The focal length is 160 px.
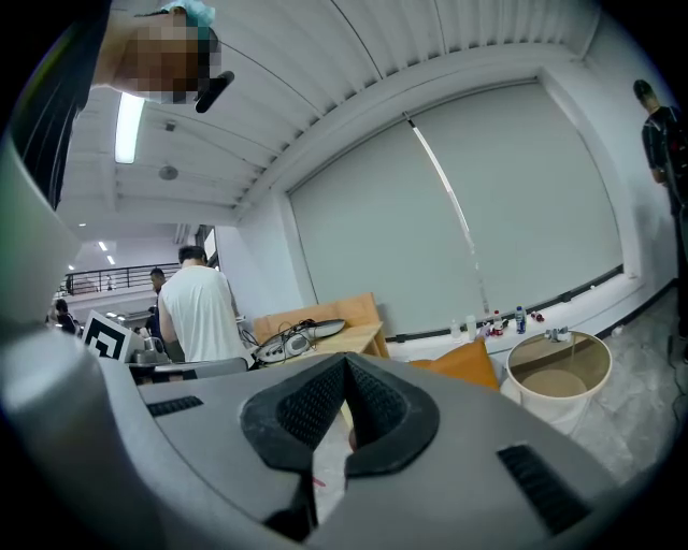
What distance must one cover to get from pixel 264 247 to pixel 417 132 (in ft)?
7.578

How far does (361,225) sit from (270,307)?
67.28 inches

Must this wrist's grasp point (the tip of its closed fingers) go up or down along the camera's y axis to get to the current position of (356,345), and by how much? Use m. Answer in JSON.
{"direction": "down", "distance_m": 0.408}

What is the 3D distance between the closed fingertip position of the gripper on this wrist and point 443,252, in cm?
146.8

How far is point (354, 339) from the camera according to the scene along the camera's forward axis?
1.106 metres

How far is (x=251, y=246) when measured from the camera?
7.722ft

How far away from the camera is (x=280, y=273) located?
2.017 meters

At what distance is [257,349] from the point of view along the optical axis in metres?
1.063

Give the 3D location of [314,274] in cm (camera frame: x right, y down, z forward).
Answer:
(-39.1, 0.9, 200.8)

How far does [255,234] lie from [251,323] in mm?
1530

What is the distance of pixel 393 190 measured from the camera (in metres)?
1.426

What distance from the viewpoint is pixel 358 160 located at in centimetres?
156.0

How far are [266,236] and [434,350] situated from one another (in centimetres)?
231.7

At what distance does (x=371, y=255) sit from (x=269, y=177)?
1712 millimetres

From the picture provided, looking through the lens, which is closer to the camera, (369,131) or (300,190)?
(369,131)

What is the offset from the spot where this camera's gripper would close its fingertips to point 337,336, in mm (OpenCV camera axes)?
(-65, 470, 1184)

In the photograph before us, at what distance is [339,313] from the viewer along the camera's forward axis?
1.564 m

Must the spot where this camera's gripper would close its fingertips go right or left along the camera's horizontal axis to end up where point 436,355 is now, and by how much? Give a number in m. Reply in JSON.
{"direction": "right", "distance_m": 0.603}

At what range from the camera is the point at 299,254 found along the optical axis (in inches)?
79.59

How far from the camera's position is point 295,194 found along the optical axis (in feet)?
6.763

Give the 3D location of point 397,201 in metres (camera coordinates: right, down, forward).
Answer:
(0.488, -0.686, 1.424)

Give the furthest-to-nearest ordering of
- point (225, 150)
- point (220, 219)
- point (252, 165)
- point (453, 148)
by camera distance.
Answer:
point (220, 219) > point (252, 165) > point (225, 150) > point (453, 148)

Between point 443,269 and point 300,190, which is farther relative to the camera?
point 300,190

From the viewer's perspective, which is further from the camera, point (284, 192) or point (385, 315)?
point (284, 192)

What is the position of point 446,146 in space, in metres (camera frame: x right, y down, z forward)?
(0.928, -1.171, 1.121)

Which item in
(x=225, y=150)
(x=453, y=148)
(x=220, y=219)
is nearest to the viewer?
(x=453, y=148)

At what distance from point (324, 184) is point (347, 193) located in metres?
0.378
